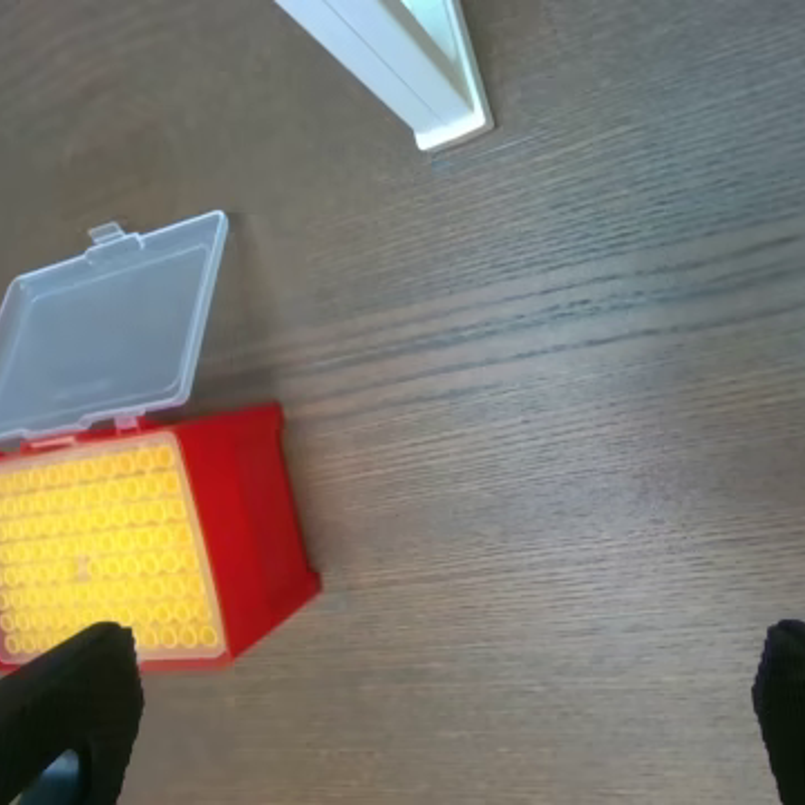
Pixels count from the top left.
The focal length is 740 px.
Is the tip box near (128, 548) on the left or right of the gripper as seen in the photo? Return JSON.
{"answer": "left"}

Estimate depth: the tip box near (128, 548). Measure in centimetres. Roughly is fine. Return JSON.
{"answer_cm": 26}

